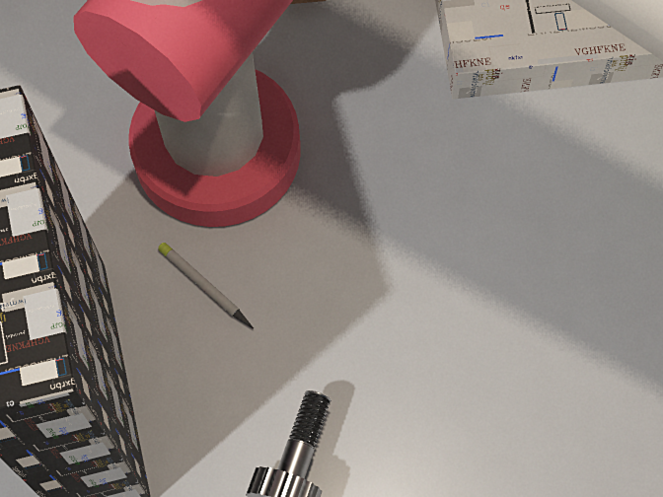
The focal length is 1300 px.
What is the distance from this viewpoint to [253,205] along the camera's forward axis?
95.7 centimetres

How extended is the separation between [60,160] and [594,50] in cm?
41.6

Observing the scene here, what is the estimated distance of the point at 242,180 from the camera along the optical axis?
0.95 metres

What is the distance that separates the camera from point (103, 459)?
0.77m

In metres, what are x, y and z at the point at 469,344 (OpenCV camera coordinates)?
(0.099, 0.069, 0.937)

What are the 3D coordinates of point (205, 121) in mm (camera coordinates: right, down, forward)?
(-85, -85, 879)

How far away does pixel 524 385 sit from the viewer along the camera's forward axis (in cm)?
92.4

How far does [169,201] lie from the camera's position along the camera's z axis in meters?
0.95

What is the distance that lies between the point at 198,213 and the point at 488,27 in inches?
10.43

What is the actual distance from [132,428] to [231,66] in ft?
0.85

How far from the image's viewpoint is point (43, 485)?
2.597ft

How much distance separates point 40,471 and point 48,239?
156 mm

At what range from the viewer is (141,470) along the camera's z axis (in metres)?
0.88

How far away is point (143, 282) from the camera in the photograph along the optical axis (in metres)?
0.96

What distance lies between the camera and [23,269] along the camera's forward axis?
680mm

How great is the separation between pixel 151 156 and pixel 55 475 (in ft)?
0.91

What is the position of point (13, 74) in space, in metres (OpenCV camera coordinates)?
(-0.251, -0.137, 1.033)

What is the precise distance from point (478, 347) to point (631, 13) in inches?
17.10
